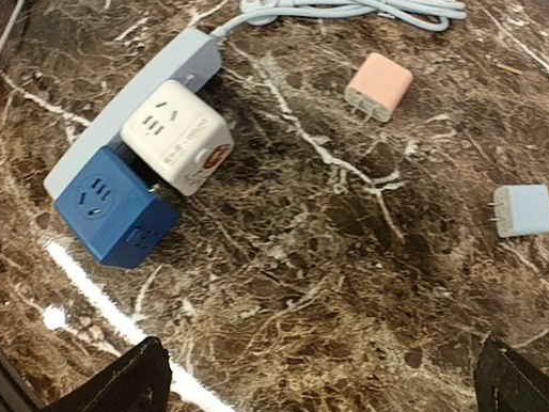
**State whether the pink plug block at pixel (379, 84) lies to the right or left of the pale blue power strip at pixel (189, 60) as seen in the image.**
right

**If the white plug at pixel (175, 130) stays put, which way does the pink plug block at pixel (379, 84) go to reach it, right or left?**
left

**Down or up — which way should the gripper shift in the frame to retreat from the pink plug block at pixel (379, 84)?**
down

**Looking at the frame, which way is the white plug from the pale blue power strip, up or down?**
down

**Would the fingertips end up short of the white plug if the gripper moved forward exactly 12 cm?**
yes

